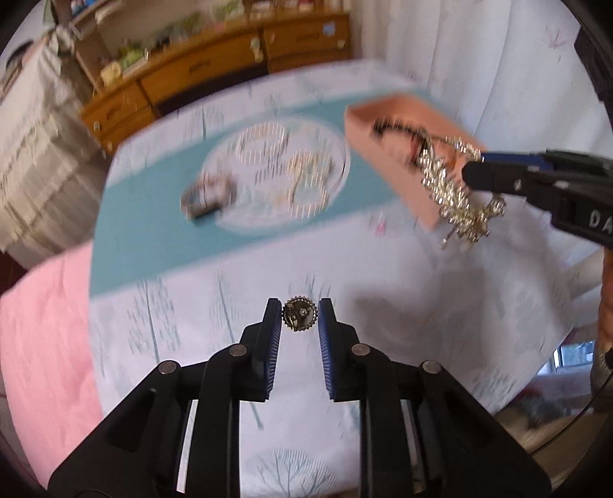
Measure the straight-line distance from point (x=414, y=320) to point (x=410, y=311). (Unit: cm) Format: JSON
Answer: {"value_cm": 1.0}
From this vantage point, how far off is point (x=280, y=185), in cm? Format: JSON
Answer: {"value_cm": 27.7}
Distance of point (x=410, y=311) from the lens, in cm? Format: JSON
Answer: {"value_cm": 19.6}
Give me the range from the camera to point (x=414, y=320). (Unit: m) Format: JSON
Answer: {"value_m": 0.192}
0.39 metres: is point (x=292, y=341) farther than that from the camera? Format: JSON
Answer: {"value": false}
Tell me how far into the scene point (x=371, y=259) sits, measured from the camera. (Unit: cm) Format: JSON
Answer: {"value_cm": 22.4}
